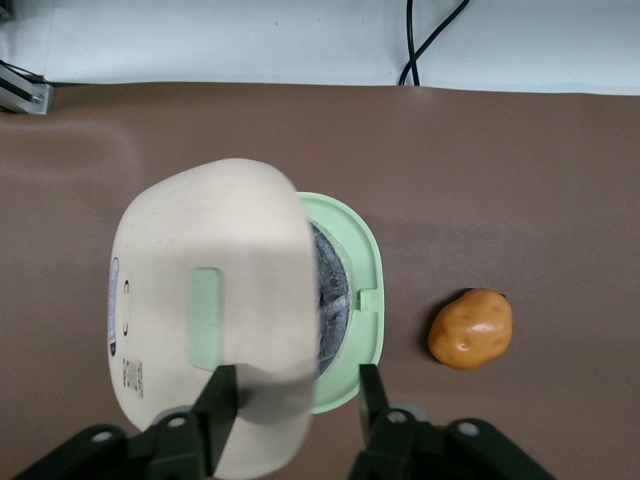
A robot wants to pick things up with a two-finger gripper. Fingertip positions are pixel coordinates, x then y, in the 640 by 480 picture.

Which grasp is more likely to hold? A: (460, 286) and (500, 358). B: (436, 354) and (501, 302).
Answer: A

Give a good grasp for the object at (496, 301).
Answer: [[447, 292], [491, 365]]

